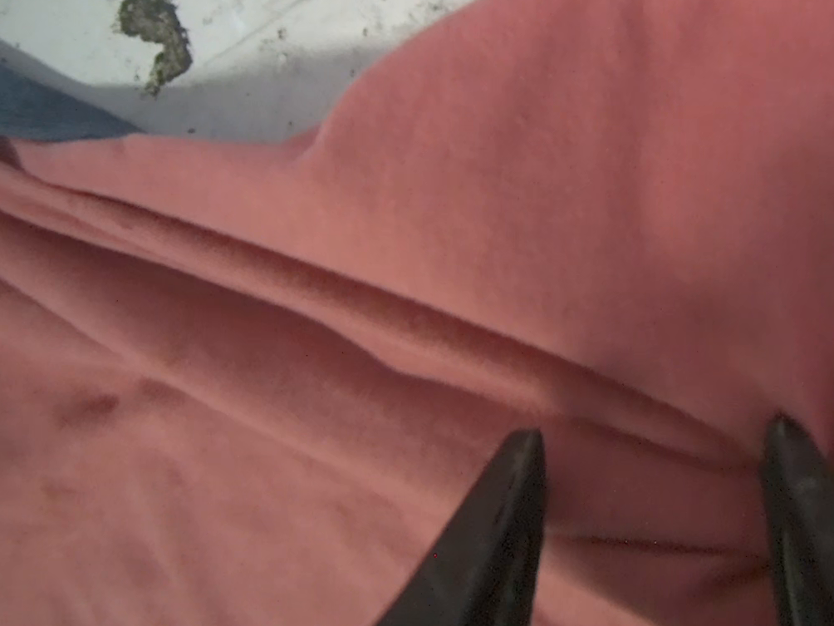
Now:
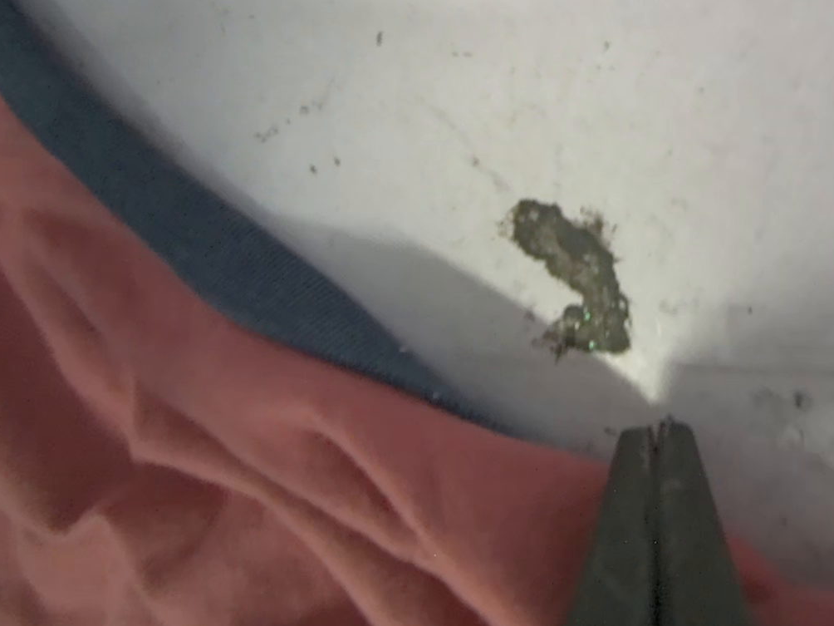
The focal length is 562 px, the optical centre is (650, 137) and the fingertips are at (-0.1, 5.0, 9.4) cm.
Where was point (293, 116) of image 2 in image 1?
out of view
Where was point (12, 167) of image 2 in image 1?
out of view
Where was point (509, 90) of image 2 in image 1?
out of view
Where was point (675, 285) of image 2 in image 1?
[208, 3]
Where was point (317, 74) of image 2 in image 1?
out of view
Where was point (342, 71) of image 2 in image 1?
out of view
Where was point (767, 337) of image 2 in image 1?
[257, 5]
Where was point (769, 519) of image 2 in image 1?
[284, 128]
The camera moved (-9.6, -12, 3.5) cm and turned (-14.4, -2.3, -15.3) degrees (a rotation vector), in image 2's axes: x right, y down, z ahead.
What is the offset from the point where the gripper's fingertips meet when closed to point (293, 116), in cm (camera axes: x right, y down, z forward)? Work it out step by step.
Match in image 1: out of view, so can't triangulate
Depth: about 12.4 cm
Right of the camera = (x - centre x) * depth / focal length = (293 - 650) * 12.4 / 562 = -7.9 cm
Down from the camera = (y - centre y) * depth / focal length = (116 - 137) * 12.4 / 562 = -0.5 cm
From the fingertips = (right, down, depth) - fingertips = (-7.9, -0.5, 12.4) - (-0.1, 5.0, 9.4) = (-7.8, -5.5, 3.0) cm
Would the fingertips close on that exact spot? no
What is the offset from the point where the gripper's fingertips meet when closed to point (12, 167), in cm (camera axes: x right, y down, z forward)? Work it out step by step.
Match in image 1: out of view, so can't triangulate
Depth: about 14.9 cm
Right of the camera = (x - centre x) * depth / focal length = (12 - 650) * 14.9 / 562 = -16.9 cm
Down from the camera = (y - centre y) * depth / focal length = (167 - 137) * 14.9 / 562 = 0.8 cm
From the fingertips = (right, down, depth) - fingertips = (-16.9, 0.8, 14.9) - (-0.1, 5.0, 9.4) = (-16.8, -4.2, 5.5) cm
Would the fingertips close on that exact spot? no
